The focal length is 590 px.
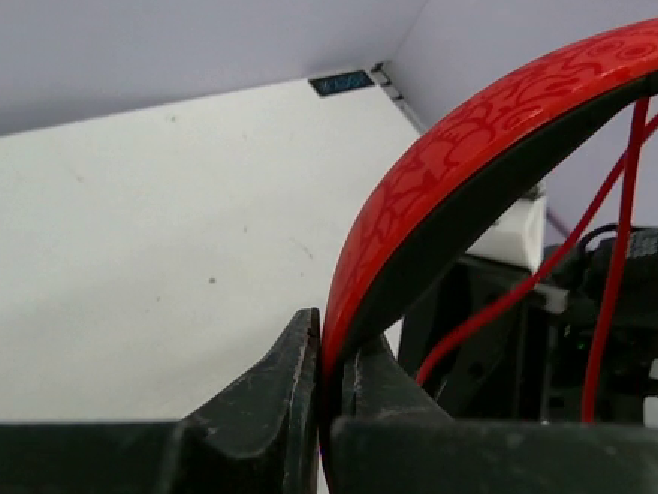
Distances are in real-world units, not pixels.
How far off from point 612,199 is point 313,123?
390 mm

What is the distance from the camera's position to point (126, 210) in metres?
0.579

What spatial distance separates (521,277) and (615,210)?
531 millimetres

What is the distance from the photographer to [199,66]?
0.665 meters

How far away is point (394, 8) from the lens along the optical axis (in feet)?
2.592

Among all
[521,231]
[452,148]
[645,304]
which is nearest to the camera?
[452,148]

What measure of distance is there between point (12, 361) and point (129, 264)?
127mm

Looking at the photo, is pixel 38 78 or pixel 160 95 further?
pixel 160 95

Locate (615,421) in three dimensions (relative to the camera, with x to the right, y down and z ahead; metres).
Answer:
(0.166, 0.101, 0.327)

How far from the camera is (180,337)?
53.0 centimetres

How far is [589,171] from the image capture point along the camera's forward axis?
72.9 centimetres

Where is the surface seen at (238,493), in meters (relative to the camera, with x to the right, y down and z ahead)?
(-0.007, 0.020, 0.049)

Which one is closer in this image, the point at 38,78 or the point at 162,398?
the point at 162,398

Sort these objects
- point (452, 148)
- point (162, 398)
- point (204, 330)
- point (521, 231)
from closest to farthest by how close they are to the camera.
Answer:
point (452, 148) → point (521, 231) → point (162, 398) → point (204, 330)

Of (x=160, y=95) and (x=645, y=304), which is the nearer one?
(x=645, y=304)

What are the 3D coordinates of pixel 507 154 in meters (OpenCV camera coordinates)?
(0.029, -0.015, 0.094)

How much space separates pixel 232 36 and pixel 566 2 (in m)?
0.394

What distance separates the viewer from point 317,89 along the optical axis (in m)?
0.790

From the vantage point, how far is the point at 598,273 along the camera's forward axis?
0.992ft

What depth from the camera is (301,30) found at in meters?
0.714

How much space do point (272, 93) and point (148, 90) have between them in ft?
0.538

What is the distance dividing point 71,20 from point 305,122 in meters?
0.300

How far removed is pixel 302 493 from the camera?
88 mm
